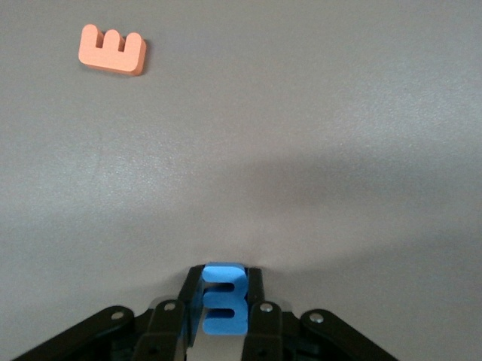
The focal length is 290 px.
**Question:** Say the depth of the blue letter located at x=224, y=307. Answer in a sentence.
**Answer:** The depth is 5.7 in.

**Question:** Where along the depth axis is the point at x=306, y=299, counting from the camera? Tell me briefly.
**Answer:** Maybe 6.2 in.

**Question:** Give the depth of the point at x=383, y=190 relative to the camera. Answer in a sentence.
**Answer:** It's roughly 6.1 in from the lens.

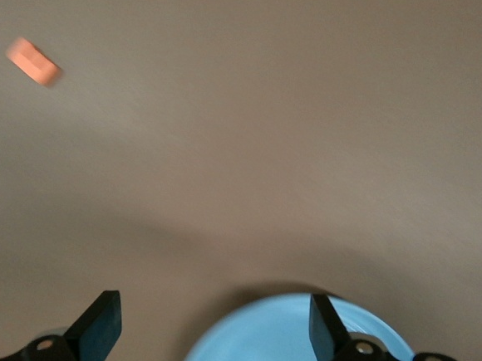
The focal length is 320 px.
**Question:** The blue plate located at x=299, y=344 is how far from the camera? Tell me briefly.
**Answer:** Approximately 10.0 in.

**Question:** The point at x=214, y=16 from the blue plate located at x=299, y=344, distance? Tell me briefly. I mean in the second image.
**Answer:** roughly 10.6 in

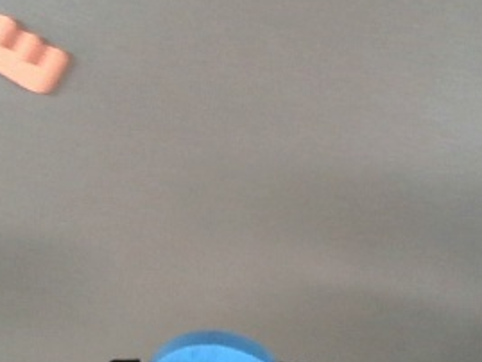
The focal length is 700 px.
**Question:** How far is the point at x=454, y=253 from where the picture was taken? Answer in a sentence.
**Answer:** Its depth is about 11.7 in.

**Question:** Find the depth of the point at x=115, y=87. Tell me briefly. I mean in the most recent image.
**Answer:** Roughly 11.1 in.

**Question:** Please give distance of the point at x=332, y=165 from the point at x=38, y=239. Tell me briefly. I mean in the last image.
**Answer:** Around 4.9 in, point to point.

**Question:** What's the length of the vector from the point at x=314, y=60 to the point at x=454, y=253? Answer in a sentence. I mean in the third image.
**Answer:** It comes to 4.0 in.

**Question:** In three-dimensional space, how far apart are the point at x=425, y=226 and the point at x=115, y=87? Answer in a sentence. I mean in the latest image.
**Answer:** My estimate is 5.6 in.

